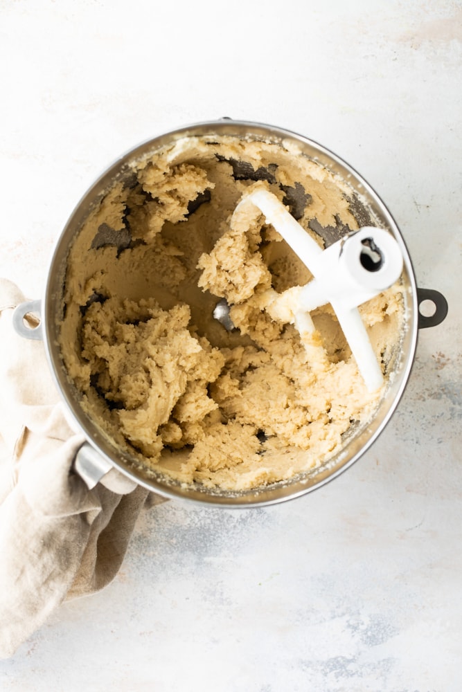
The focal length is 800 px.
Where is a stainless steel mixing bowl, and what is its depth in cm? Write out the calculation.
Position in the image: (353, 443)
Edge pixels: (66, 402), (405, 246)
Size in the image = sqrt((405 - 66)^2 + (402 - 246)^2) = 373 px
True size: about 20.6 cm
Distance from the camera = focal length * true size / size in the image = 800 * 20.6 / 373 = 44.2 cm
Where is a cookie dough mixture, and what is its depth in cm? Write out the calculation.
Position in the image: (179, 338)
Edge pixels: (179, 141), (251, 487)
Size in the image = sqrt((251 - 179)^2 + (487 - 141)^2) = 353 px
True size: about 21.9 cm
Distance from the camera = focal length * true size / size in the image = 800 * 21.9 / 353 = 49.6 cm
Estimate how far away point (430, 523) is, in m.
0.562
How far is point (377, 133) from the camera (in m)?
0.551
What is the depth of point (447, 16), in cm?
55.4
